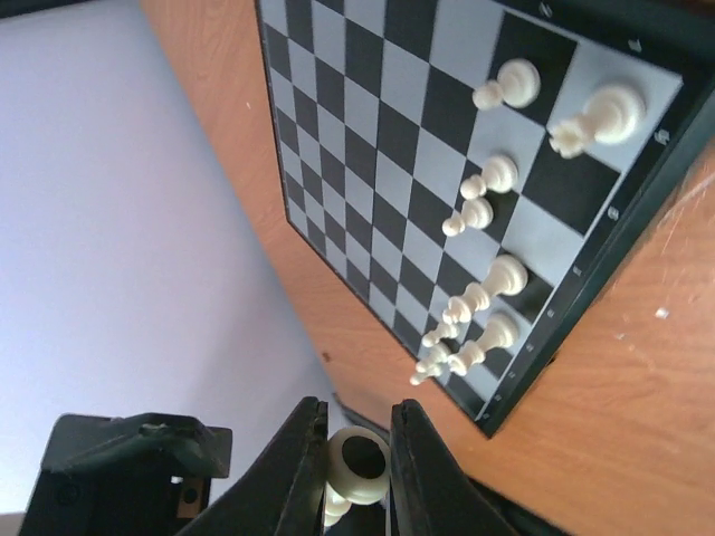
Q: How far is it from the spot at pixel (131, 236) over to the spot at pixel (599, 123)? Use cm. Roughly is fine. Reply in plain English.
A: The direct distance between the spot at pixel (131, 236) and the spot at pixel (599, 123) works out to 65 centimeters.
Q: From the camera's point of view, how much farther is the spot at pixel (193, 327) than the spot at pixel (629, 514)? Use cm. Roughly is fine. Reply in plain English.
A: The difference in camera distance, the spot at pixel (193, 327) minus the spot at pixel (629, 514), is 42 centimeters.
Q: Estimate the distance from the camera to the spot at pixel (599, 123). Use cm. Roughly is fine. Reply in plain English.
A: The image puts the spot at pixel (599, 123) at a depth of 13 centimeters.
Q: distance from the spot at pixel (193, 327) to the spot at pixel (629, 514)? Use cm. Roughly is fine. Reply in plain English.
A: The Euclidean distance from the spot at pixel (193, 327) to the spot at pixel (629, 514) measures 59 centimeters.
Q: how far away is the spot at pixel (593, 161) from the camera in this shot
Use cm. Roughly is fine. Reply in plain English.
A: The image puts the spot at pixel (593, 161) at a depth of 15 centimeters.
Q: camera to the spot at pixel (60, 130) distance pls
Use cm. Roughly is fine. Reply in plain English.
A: The z-distance from the camera to the spot at pixel (60, 130) is 61 centimeters.
